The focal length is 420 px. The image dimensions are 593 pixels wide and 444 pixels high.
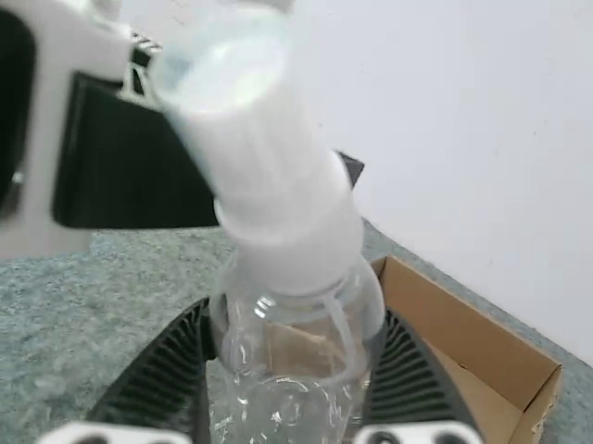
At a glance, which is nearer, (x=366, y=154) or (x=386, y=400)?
(x=386, y=400)

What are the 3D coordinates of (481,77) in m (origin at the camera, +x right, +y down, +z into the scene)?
(0.211, -0.174, 0.502)

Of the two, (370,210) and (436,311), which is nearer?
(436,311)

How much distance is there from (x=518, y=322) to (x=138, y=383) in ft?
1.75

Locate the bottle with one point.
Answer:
(286, 388)

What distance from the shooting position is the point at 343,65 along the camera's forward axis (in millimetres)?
630

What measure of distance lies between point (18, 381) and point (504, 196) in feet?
1.67

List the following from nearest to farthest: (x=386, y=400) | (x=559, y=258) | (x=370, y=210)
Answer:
(x=386, y=400) → (x=559, y=258) → (x=370, y=210)

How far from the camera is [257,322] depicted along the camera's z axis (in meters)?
0.11

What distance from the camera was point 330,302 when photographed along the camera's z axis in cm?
10.5

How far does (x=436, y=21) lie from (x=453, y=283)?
0.34m

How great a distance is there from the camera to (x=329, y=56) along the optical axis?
644mm

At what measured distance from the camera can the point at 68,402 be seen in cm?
26.6

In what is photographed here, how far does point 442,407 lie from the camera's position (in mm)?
81

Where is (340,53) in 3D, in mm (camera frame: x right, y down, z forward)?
(53, -255, 629)

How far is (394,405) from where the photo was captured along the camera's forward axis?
0.09 meters

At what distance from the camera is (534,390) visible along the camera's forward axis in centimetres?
36.8

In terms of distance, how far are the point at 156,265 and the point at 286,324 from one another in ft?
1.06
